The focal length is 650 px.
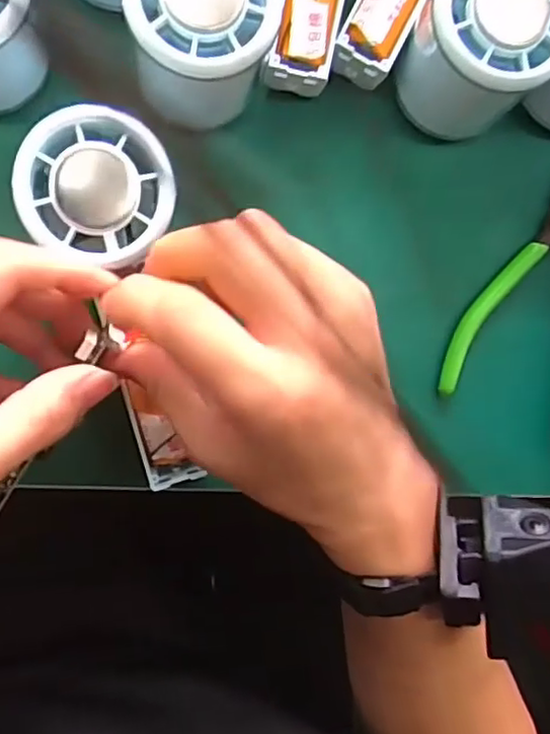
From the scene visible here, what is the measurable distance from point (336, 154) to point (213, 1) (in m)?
0.092

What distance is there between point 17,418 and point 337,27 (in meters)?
0.204

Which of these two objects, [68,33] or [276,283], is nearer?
[276,283]

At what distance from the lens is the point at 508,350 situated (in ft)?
1.102

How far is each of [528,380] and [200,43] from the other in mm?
224

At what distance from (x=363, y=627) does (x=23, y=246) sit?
243 mm

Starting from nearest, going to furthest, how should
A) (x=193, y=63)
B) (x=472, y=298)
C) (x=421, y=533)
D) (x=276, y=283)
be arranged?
(x=276, y=283)
(x=193, y=63)
(x=421, y=533)
(x=472, y=298)

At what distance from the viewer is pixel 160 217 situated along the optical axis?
0.816 feet

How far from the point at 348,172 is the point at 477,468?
0.162 metres

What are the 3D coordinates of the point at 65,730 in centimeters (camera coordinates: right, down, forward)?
(-10.7, 18.4, 32.1)

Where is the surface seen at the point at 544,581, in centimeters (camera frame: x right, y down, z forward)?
(36.5, 29.2, 89.4)

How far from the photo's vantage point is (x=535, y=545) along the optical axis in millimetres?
244

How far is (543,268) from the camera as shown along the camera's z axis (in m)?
0.329

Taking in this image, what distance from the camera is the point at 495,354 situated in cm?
33.7

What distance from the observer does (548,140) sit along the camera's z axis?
32.6 centimetres

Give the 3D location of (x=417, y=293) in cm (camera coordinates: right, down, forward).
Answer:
(6.9, -3.5, 32.3)

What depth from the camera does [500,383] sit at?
34.0cm

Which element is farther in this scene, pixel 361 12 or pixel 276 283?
pixel 361 12

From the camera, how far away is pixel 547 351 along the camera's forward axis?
33.7 cm

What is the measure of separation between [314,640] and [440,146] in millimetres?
276

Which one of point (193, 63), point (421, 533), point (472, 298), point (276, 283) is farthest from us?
point (472, 298)

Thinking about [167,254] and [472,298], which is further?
[472,298]

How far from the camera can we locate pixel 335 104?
1.022 feet
